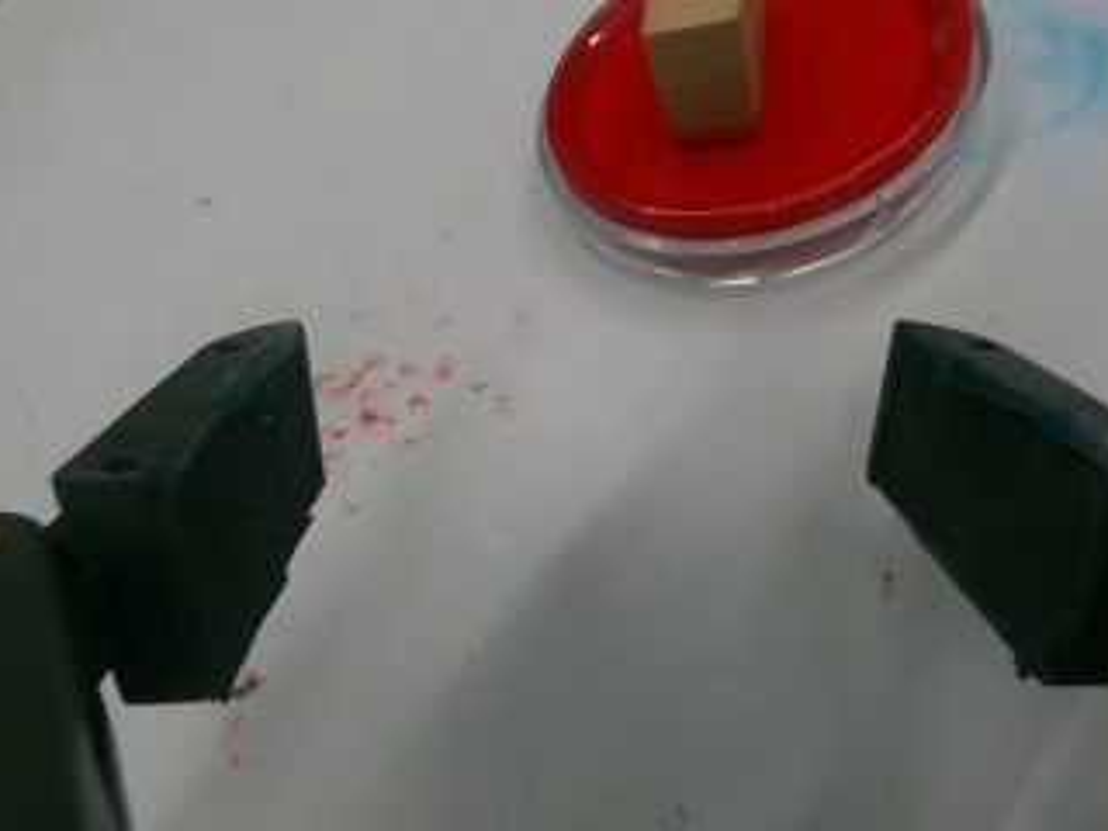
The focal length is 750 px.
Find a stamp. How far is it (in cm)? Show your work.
Position in the image: (704, 64)
Opposite edges: (652, 72), (760, 72)
Span in pixels = 760 - 652 = 108 px
True span ≈ 1.7 cm
Distance from the camera = focal length * true span / span in pixels = 750 * 1.7 / 108 = 11.8 cm
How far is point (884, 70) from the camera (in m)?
0.13
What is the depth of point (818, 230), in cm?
11.9
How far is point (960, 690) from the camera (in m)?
0.09
